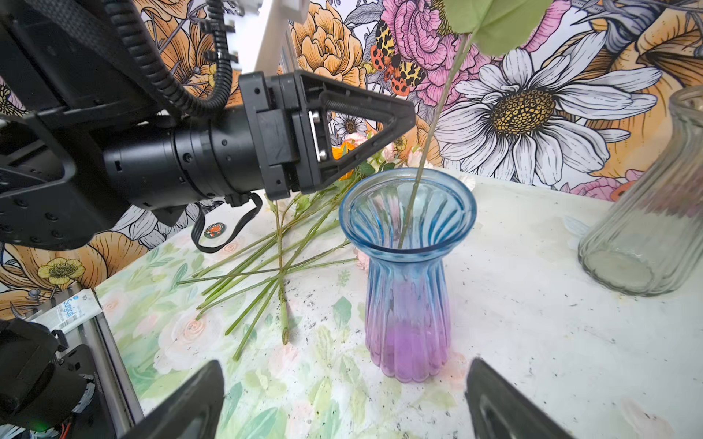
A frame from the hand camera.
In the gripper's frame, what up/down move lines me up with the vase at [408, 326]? down: 3.6 in
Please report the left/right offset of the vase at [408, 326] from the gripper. right: 2.5 in
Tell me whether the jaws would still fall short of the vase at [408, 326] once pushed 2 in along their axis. yes
